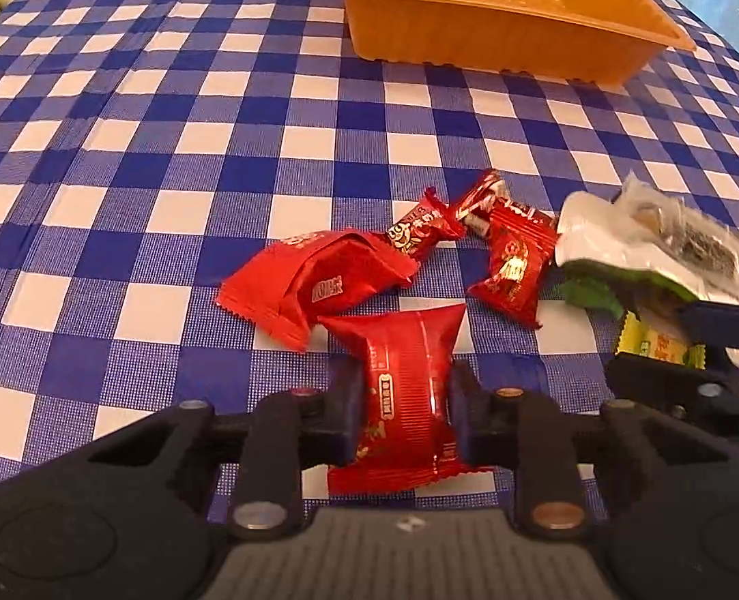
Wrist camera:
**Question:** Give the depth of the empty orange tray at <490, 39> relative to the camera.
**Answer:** 30 centimeters

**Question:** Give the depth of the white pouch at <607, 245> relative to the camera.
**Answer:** 21 centimeters

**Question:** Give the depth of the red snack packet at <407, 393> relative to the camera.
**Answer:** 14 centimeters

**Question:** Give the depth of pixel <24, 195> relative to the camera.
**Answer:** 22 centimeters

